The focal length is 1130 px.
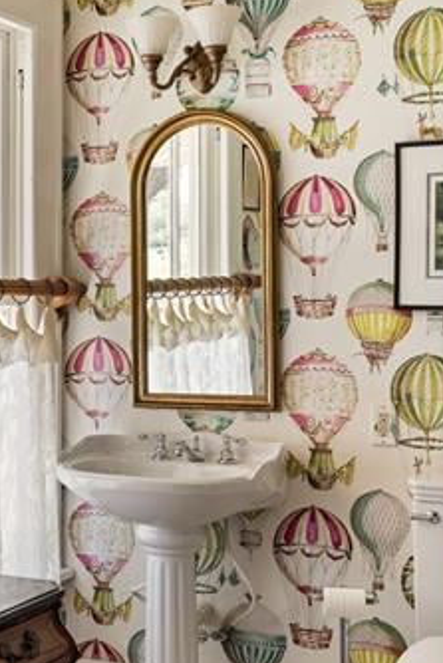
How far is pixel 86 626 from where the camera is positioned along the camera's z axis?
364 centimetres

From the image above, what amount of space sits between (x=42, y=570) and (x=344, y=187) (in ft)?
4.93

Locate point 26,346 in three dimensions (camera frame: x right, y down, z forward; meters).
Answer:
(-0.60, 0.05, 3.42)

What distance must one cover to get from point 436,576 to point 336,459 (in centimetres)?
45

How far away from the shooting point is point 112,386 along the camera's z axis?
11.7 ft

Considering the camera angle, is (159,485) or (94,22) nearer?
(159,485)

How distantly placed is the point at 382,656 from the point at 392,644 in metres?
0.05

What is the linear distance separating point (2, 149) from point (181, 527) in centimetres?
126

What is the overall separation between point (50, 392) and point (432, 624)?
1.34m

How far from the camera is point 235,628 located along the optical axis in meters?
3.45

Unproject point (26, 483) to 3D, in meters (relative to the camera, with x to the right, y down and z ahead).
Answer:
(-0.60, 0.47, 3.43)

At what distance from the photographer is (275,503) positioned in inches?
132

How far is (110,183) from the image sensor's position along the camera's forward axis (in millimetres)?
3557

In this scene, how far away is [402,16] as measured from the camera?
3.20m

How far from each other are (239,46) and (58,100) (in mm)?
609

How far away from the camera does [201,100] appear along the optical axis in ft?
11.3

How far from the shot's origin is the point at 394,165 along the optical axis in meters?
3.23

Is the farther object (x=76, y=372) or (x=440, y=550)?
(x=76, y=372)

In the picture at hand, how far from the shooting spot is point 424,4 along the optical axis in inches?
125

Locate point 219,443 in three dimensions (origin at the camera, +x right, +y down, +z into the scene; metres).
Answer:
(-0.01, 0.33, 3.38)
